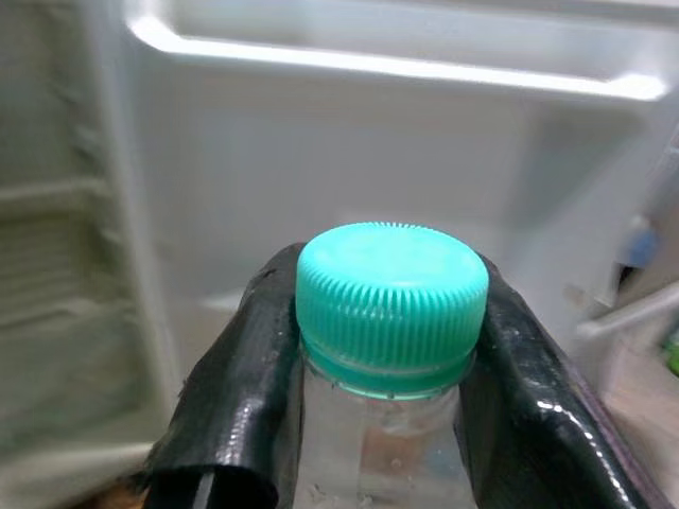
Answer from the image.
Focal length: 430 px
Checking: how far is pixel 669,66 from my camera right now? 9.5 in.
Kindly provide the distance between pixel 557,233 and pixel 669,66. About 5.6 in.
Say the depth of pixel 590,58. Looks like 9.6 in.
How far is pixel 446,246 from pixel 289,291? Around 1.1 in, point to point.
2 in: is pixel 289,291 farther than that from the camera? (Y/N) Y
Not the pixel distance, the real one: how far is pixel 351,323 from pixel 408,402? That's roughly 0.7 in.
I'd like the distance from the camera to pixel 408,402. Close to 2.6 in.
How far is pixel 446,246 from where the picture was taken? Roughly 2.9 in.
